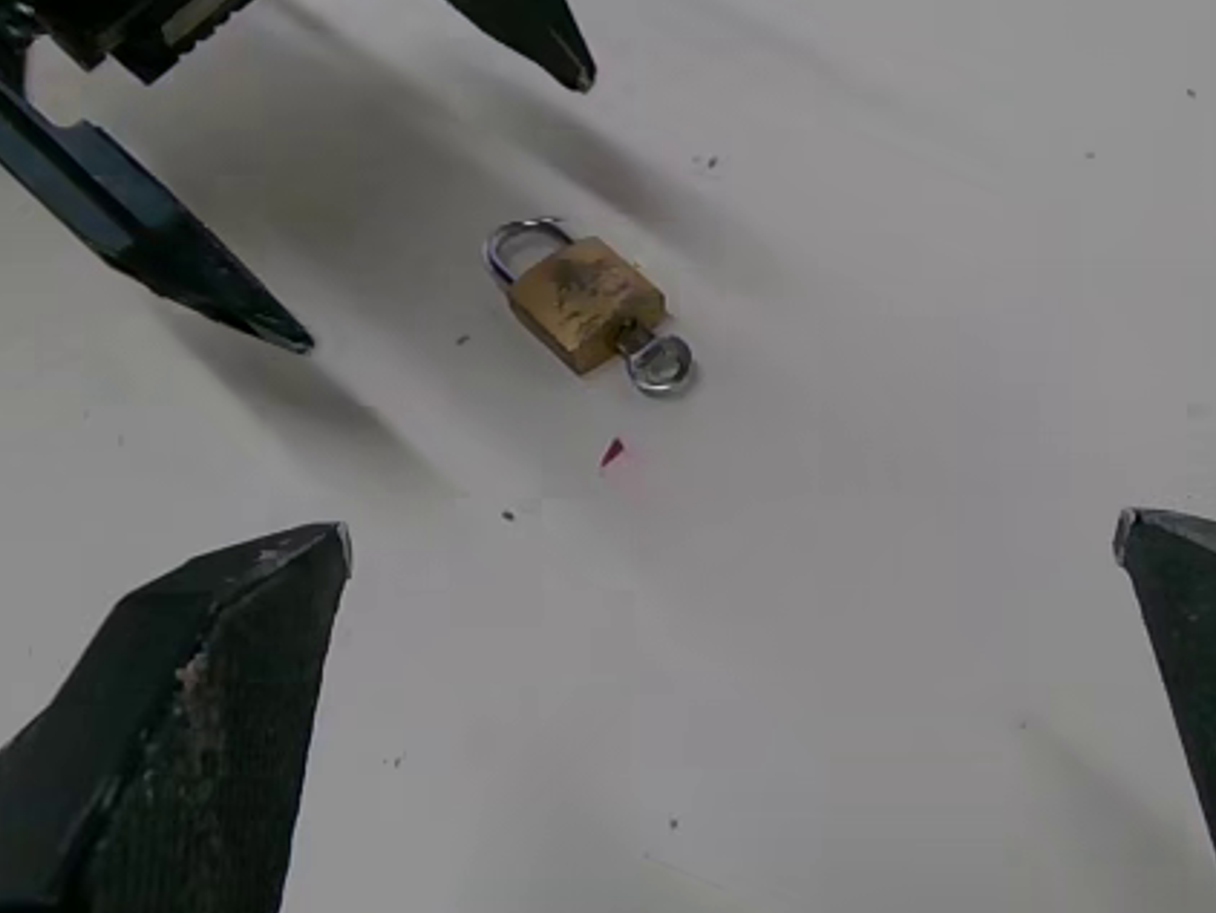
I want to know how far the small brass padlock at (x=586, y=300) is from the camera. 9.0 in.
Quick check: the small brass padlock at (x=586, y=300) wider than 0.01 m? Yes.
